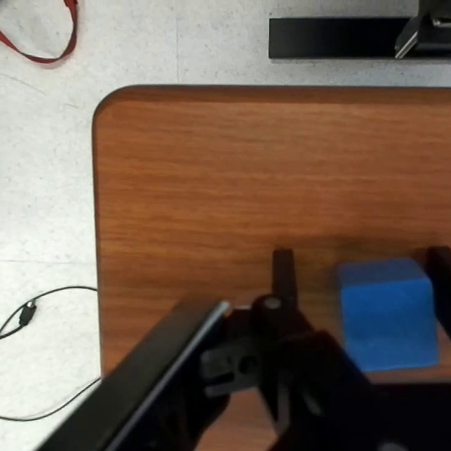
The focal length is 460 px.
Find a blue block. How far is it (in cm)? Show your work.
Location: (384, 287)
Opposite edges: (383, 260), (393, 368)
Apparent span = √((393 - 383)² + (368 - 260)²) = 108 px
Actual span ≈ 3.8 cm
Distance = focal length × actual span / apparent span = 460 × 3.8 / 108 = 16.2 cm
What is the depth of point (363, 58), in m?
0.863
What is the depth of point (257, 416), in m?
0.194
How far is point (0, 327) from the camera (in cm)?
103.1
